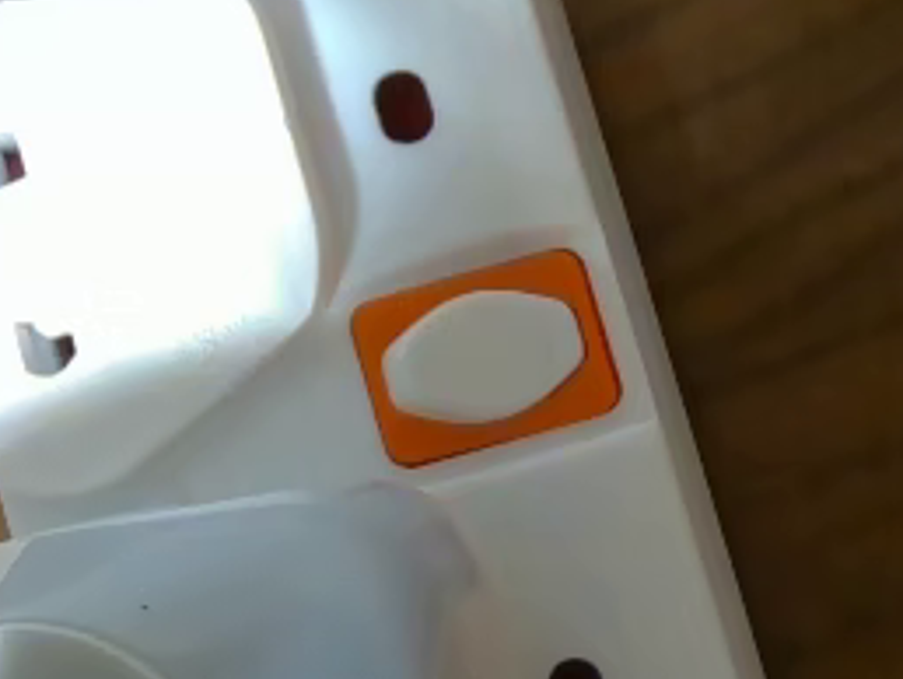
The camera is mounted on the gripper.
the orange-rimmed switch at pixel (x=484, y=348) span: 22mm
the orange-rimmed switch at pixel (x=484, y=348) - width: 15mm
